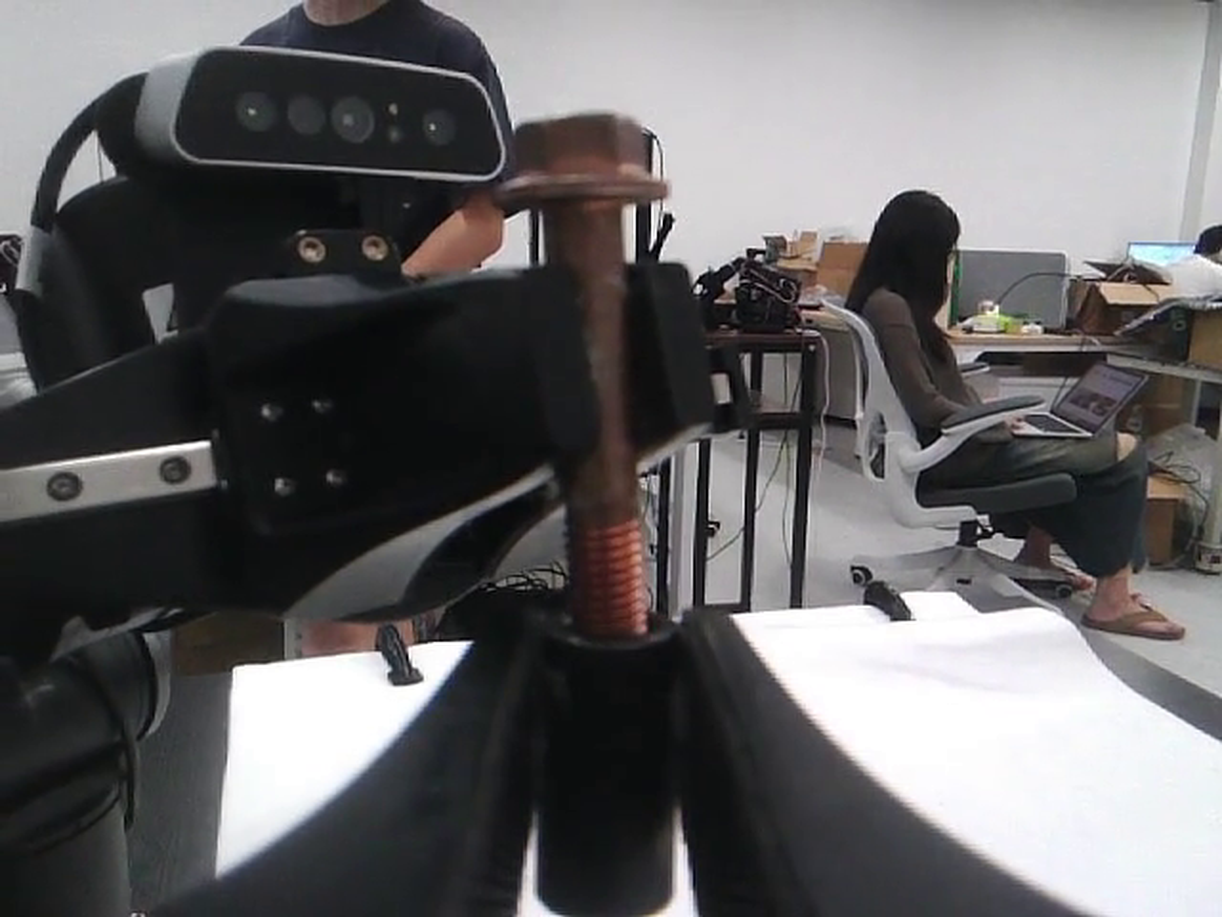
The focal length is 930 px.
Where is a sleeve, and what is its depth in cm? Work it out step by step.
Location: (927, 405)
Opposite edges: (872, 300), (942, 420)
Size in the image = sqrt((942 - 872)^2 + (420 - 300)^2) = 139 px
Actual size ≈ 38.5 cm
Distance = focal length * actual size / size in the image = 930 * 38.5 / 139 = 257.6 cm
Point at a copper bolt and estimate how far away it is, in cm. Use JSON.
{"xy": [583, 170], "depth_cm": 9.9}
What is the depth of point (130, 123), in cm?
19.9
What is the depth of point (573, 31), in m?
4.131
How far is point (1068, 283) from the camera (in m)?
3.635
